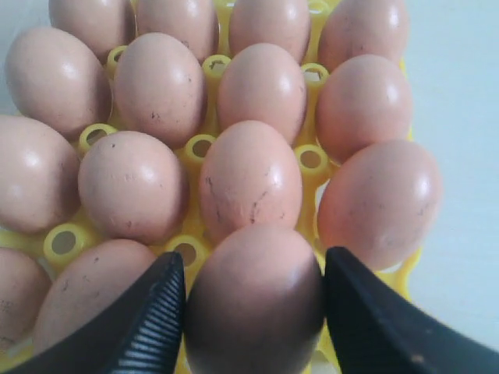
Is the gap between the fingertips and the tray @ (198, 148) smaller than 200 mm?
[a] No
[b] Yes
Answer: b
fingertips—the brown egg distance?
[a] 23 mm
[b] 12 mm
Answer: a
